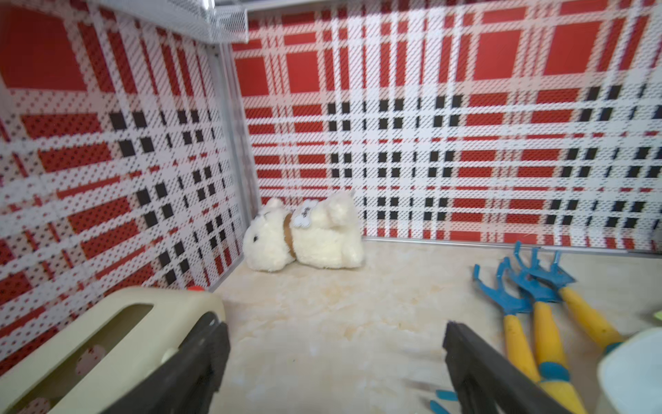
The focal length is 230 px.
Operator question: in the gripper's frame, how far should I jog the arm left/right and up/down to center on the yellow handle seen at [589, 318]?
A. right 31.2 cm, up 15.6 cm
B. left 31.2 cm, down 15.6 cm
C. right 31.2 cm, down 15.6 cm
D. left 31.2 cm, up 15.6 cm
C.
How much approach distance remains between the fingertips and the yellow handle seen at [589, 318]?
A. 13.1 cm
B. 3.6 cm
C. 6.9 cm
A.
